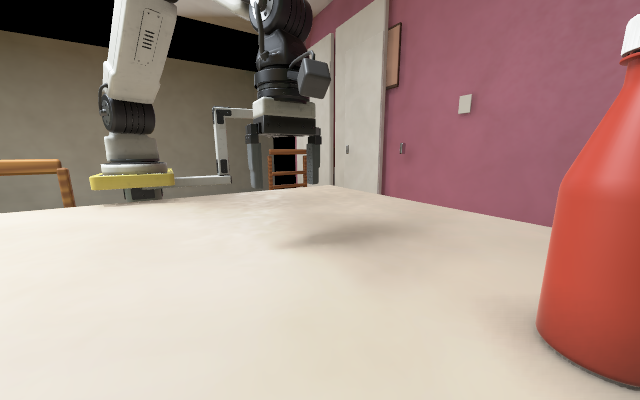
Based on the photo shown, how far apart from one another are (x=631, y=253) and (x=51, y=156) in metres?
6.455

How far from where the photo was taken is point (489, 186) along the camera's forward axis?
1.782 metres

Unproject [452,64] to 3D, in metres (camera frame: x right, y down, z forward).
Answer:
(1.025, -1.048, 1.915)

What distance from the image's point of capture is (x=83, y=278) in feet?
0.773

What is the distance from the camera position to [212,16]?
341.7 cm

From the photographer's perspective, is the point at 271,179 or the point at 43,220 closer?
the point at 43,220

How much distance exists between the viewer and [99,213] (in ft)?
1.616

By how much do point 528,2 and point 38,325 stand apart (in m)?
2.346

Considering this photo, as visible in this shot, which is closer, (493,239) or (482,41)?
(493,239)

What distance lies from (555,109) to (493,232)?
1656 mm

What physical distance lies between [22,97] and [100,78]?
1118mm

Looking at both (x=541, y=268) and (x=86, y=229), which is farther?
(x=86, y=229)

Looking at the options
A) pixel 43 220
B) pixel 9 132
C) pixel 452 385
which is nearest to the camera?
pixel 452 385

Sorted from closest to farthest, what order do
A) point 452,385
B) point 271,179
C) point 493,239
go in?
point 452,385 < point 493,239 < point 271,179

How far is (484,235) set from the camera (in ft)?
1.148

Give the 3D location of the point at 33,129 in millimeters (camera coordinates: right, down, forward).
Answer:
(-4816, -1185, 4163)

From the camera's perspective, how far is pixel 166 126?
512.2 cm

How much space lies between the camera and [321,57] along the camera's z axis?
10.549 ft

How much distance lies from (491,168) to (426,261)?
1.877 m

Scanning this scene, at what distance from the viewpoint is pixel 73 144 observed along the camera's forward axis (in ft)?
14.577

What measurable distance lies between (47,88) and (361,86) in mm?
5308

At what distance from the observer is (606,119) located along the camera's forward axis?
12.8 cm

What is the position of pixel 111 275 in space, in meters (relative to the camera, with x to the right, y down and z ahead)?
(-0.203, 0.074, 0.241)
